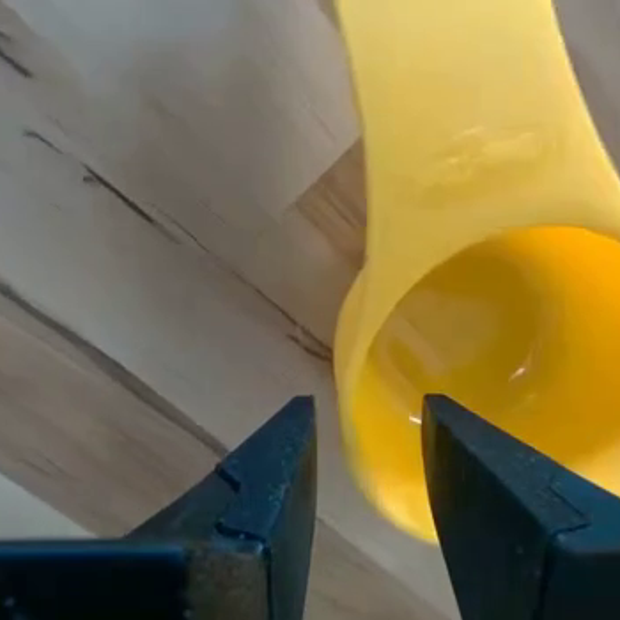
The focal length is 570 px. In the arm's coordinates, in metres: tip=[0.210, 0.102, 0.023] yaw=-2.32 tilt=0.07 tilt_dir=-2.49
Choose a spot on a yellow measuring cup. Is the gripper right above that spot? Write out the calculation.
Yellow measuring cup: pixel (523, 355)
Spot straight below the gripper: (376, 417)
Offset right in the image ≈ 0.044 m
Offset up in the image ≈ -0.004 m
Image right, in the arm's axes = (cos(yaw), sin(yaw)) = (cos(-2.32), sin(-2.32)) = (-0.681, -0.732)
Image up, in the arm's axes = (-sin(yaw), cos(yaw)) = (0.732, -0.681)
Move = offset right × image right + offset up × image up = 0.044 × (-0.681, -0.732) + (-0.004) × (0.732, -0.681) = (-0.033, -0.029) m
New position = tip + move = (0.210, 0.102) + (-0.033, -0.029) = (0.177, 0.073) m
Distance to move = √((-0.033)² + (-0.029)²) = 0.044 m
Lined up (within 0.02 m)? 0.044 ≥ 0.02, so no
